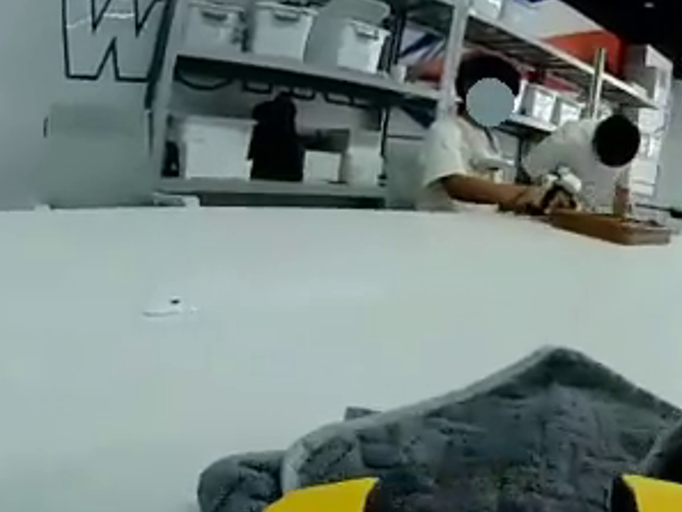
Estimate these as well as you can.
(1) Given 30 centimeters, is point column 632, row 301 nearer the camera than that?
Solution: nope
(2) Taking point column 334, row 460 as the closer one, how much farther is point column 212, row 379?
Solution: 10.0 centimeters
(3) Which is farther out, point column 260, row 187 or point column 471, row 494?
Solution: point column 260, row 187
